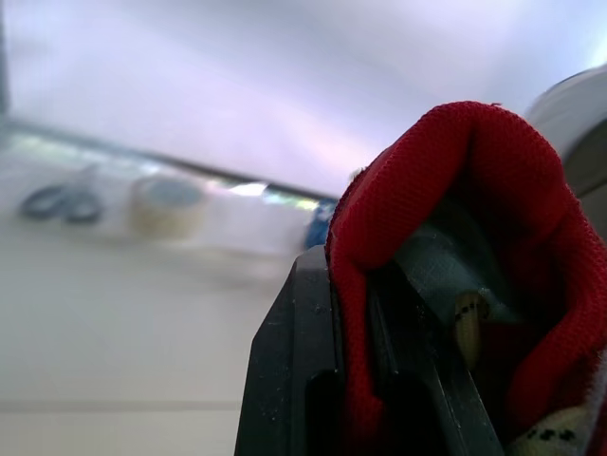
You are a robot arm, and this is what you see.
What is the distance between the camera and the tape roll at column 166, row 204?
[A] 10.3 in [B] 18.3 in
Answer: [B] 18.3 in
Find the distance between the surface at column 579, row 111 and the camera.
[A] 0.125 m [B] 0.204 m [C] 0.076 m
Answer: [B] 0.204 m
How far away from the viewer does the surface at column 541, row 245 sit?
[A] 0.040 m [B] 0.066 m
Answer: [B] 0.066 m
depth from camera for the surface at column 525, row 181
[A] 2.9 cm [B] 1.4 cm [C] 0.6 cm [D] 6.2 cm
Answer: [D] 6.2 cm
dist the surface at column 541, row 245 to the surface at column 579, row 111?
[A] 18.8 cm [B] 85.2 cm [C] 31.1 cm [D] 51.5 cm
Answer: [A] 18.8 cm
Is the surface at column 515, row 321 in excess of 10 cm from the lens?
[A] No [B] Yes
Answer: [A] No
